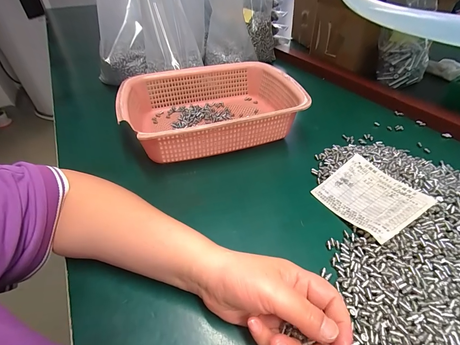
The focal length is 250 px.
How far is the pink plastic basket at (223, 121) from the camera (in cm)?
44.9
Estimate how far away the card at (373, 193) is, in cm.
31.8
